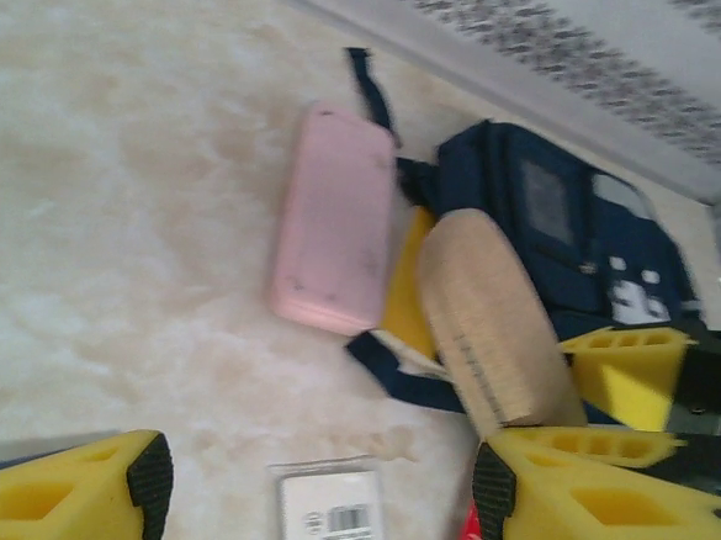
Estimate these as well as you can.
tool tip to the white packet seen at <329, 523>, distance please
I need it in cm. about 26.6 centimeters
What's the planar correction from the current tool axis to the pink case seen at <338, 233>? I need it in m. right: 0.013 meters, down: 0.065 meters
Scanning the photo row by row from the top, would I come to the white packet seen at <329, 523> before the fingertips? no
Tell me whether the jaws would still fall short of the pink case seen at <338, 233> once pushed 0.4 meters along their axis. no
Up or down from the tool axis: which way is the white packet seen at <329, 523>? down
